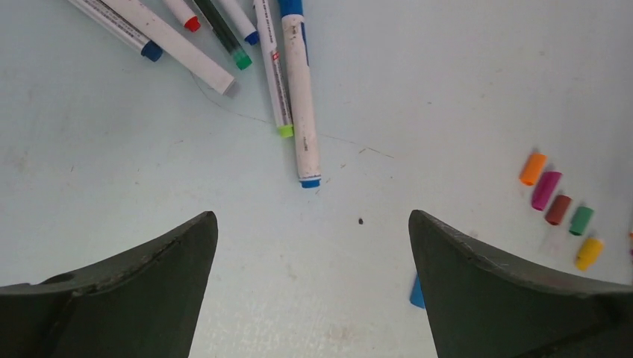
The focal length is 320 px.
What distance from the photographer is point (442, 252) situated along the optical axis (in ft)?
0.365

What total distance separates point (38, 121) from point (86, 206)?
52mm

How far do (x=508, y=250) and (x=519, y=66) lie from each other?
174 millimetres

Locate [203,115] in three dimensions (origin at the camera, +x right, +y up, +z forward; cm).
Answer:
(-7.3, 4.1, 20.3)

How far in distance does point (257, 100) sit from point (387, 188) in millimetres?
119

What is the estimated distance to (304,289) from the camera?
23.6 centimetres

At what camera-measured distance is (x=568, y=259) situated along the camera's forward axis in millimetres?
337

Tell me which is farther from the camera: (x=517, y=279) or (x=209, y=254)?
(x=209, y=254)

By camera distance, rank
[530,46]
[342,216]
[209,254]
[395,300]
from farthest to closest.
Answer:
1. [530,46]
2. [395,300]
3. [342,216]
4. [209,254]

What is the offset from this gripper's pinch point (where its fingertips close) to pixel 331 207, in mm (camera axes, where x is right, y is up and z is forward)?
(12, -3, 89)

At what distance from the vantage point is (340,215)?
0.791 feet

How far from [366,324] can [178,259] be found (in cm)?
19.5

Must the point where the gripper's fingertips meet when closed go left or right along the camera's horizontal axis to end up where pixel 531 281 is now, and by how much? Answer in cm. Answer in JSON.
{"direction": "right", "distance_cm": 4.9}

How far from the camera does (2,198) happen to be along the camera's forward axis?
0.171 metres

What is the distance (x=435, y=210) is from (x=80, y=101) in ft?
0.855

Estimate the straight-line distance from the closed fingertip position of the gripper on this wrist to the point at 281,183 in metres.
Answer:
0.079

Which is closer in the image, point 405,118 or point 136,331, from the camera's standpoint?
point 136,331

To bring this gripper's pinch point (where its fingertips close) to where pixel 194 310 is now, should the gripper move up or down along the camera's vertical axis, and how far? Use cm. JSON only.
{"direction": "down", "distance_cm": 3.2}

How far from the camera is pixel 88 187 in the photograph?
0.184m

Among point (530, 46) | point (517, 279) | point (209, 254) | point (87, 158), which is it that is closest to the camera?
point (517, 279)

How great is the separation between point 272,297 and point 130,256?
15.1cm

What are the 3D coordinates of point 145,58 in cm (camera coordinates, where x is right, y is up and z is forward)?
(-10.3, 7.2, 18.9)

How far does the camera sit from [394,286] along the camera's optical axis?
0.263 m

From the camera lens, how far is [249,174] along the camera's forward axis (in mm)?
216

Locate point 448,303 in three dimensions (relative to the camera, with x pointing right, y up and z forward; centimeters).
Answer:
(4.3, -4.1, 10.6)

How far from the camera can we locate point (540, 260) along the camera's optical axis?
0.322 meters

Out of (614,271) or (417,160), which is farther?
(614,271)
